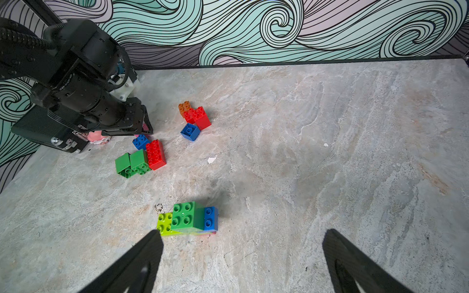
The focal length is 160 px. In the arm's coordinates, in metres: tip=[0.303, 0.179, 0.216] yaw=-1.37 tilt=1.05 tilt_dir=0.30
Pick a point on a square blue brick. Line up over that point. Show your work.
Square blue brick: pixel (191, 131)
Where the gripper would land: (260, 253)
Gap right in the picture ≈ -0.149 m
Gap up in the picture ≈ 0.229 m
Picture right, in the arm's axes = (cos(yaw), sin(yaw)) = (cos(-1.37), sin(-1.37)) = (0.199, -0.980)
Picture up, in the arm's axes = (-sin(yaw), cos(yaw)) = (0.980, 0.199)
Move = gap right × picture right + gap up × picture up = -0.149 × (0.199, -0.980) + 0.229 × (0.980, 0.199) = (0.195, 0.192) m
New position = tip + move = (0.303, 0.179) + (0.195, 0.192) = (0.498, 0.371) m
Length of the move = √(0.195² + 0.192²) = 0.274 m
Already lined up (within 0.02 m)? 0.274 ≥ 0.02, so no
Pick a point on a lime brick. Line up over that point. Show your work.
Lime brick: pixel (165, 218)
Where the gripper would land: (260, 253)
Gap right in the picture ≈ -0.146 m
Gap up in the picture ≈ 0.041 m
Picture right, in the arm's axes = (cos(yaw), sin(yaw)) = (cos(-1.37), sin(-1.37)) = (0.199, -0.980)
Picture up, in the arm's axes = (-sin(yaw), cos(yaw)) = (0.980, 0.199)
Move = gap right × picture right + gap up × picture up = -0.146 × (0.199, -0.980) + 0.041 × (0.980, 0.199) = (0.011, 0.151) m
New position = tip + move = (0.303, 0.179) + (0.011, 0.151) = (0.314, 0.330) m
Length of the move = √(0.011² + 0.151²) = 0.151 m
Already lined up (within 0.02 m)? 0.151 ≥ 0.02, so no
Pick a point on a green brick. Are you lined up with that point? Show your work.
Green brick: pixel (188, 212)
Where the gripper would land: (260, 253)
Gap right in the picture ≈ -0.093 m
Gap up in the picture ≈ 0.041 m
Picture right, in the arm's axes = (cos(yaw), sin(yaw)) = (cos(-1.37), sin(-1.37)) = (0.199, -0.980)
Picture up, in the arm's axes = (-sin(yaw), cos(yaw)) = (0.980, 0.199)
Move = gap right × picture right + gap up × picture up = -0.093 × (0.199, -0.980) + 0.041 × (0.980, 0.199) = (0.022, 0.099) m
New position = tip + move = (0.303, 0.179) + (0.022, 0.099) = (0.325, 0.278) m
Length of the move = √(0.022² + 0.099²) = 0.101 m
Lined up (within 0.02 m)? 0.101 ≥ 0.02, so no
